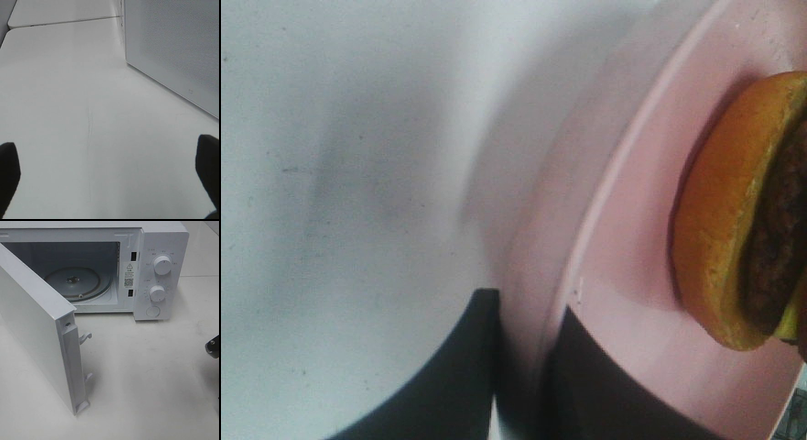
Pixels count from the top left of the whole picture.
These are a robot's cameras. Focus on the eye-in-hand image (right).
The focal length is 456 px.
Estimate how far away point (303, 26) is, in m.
0.126
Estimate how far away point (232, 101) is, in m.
0.118
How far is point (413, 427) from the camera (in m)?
0.061
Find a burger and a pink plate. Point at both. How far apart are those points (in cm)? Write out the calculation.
Burger: pixel (721, 229), depth ≈ 13.5 cm
Pink plate: pixel (624, 276), depth ≈ 14.3 cm
Gap across the image ≈ 3.0 cm
Depth gap = 14.3 − 13.5 = 0.8 cm
Straight-line distance = √(gap across the image² + depth gap²) = √(3.0² + 0.8²) = 3.1 cm
